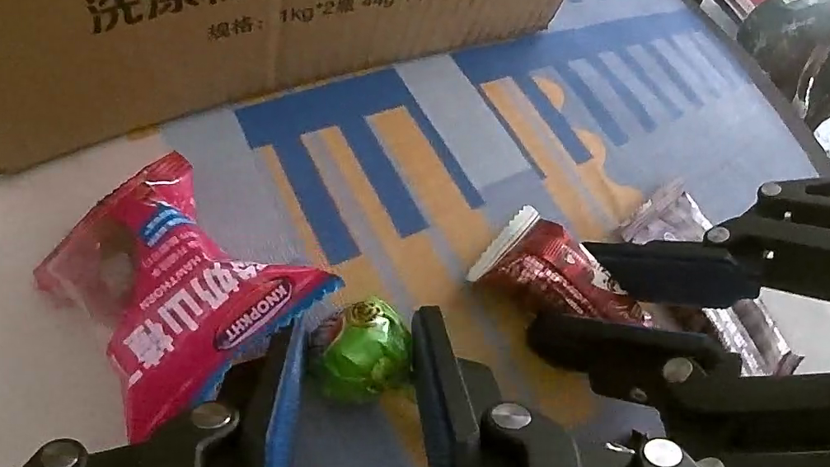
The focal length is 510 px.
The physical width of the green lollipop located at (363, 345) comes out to 0.9 in.
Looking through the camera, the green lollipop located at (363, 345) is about 4.2 in away.
